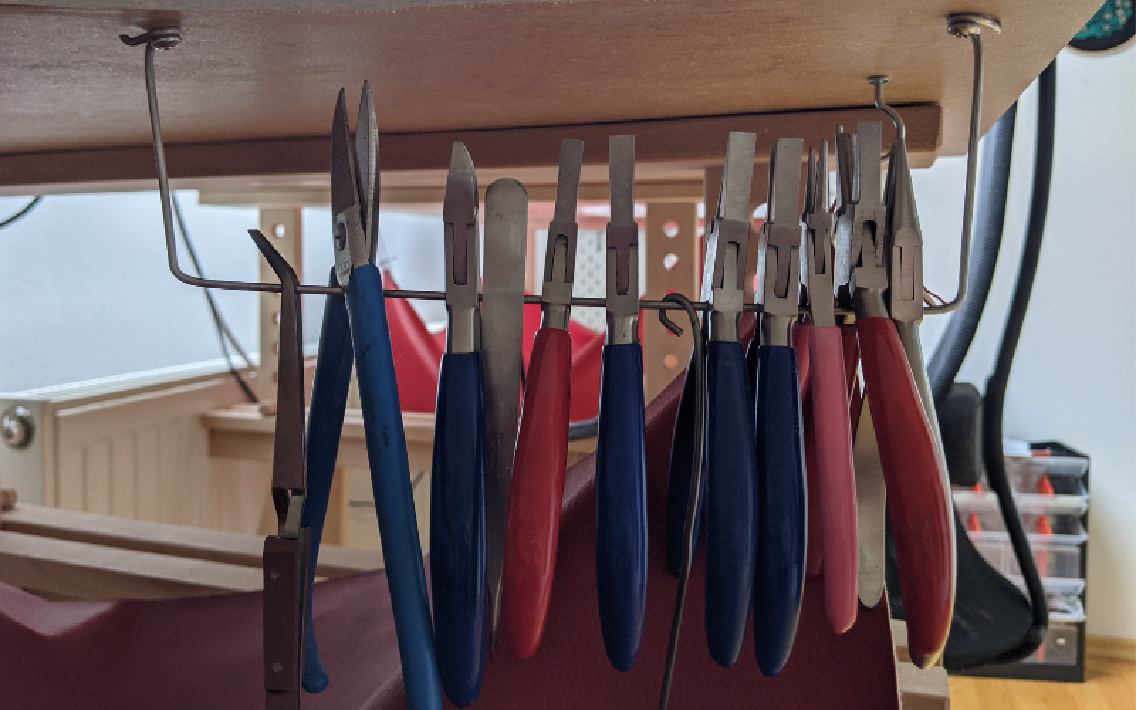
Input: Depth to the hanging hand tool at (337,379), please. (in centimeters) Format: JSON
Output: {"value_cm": 28.6}
